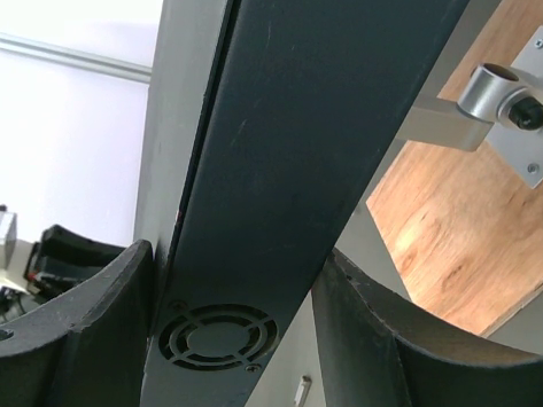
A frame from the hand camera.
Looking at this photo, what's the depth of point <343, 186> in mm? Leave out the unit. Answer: 107
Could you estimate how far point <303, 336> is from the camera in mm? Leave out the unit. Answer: 709
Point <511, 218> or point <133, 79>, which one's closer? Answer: point <511, 218>
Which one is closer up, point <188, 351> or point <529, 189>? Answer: point <188, 351>
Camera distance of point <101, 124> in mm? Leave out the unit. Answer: 968
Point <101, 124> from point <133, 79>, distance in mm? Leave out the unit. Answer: 125
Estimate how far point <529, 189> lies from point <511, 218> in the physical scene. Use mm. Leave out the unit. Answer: 28
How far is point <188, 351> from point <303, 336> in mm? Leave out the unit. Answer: 591
